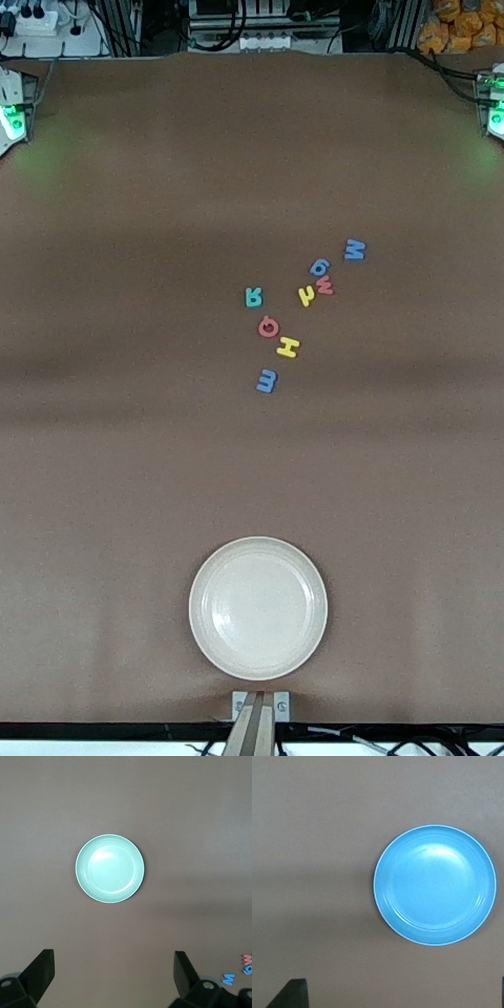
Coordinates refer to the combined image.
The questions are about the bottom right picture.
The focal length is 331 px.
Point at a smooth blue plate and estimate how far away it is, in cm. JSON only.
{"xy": [436, 885], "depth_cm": 54.8}
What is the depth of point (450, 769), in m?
0.533
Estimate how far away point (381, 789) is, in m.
0.537
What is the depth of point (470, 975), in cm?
56.5
